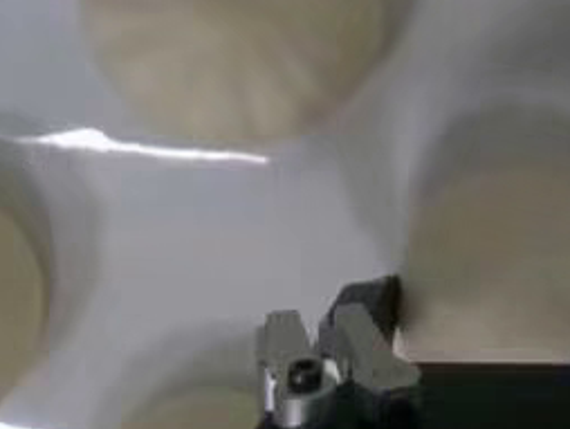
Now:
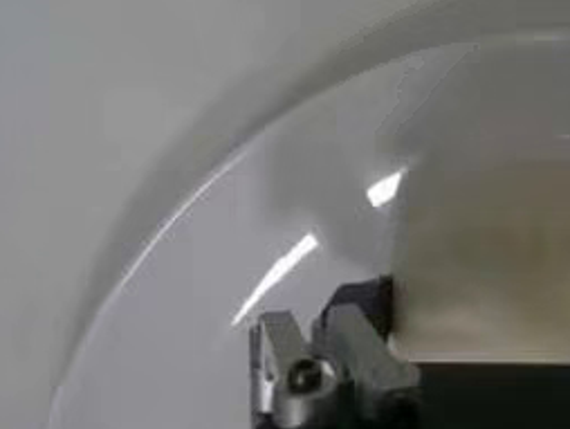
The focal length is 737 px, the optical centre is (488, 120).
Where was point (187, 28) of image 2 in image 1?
out of view
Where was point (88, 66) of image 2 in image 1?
out of view
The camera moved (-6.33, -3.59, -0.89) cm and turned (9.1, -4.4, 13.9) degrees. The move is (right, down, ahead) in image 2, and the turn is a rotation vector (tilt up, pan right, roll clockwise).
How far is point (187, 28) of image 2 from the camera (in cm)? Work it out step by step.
Match in image 1: out of view, so can't triangulate
Depth by eye: about 24.4 cm
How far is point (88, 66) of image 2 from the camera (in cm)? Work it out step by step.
Match in image 1: out of view, so can't triangulate
Depth by eye: about 24.3 cm
